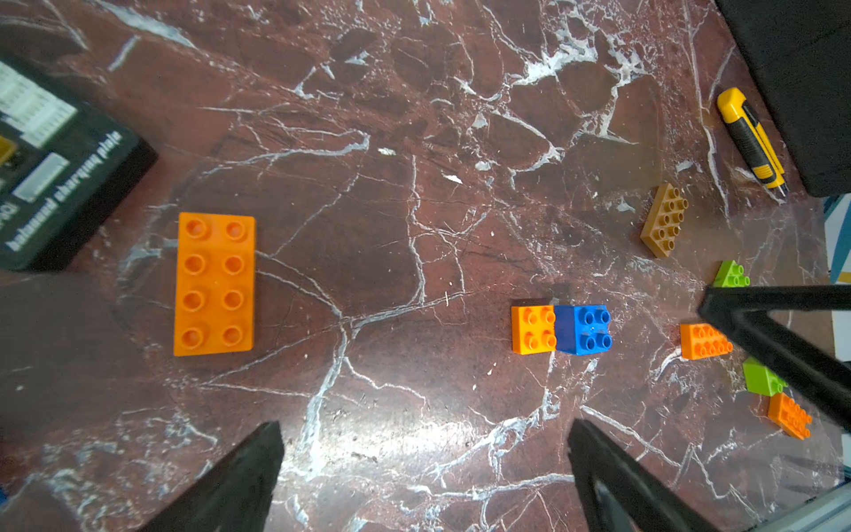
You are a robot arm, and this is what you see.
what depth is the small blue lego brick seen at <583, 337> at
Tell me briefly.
That's 207 mm.

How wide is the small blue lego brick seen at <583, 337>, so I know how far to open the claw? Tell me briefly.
37 mm, roughly.

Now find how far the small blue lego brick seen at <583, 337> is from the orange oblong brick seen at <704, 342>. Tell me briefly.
Roughly 194 mm in a straight line.

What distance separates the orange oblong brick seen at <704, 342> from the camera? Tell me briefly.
Around 297 mm.

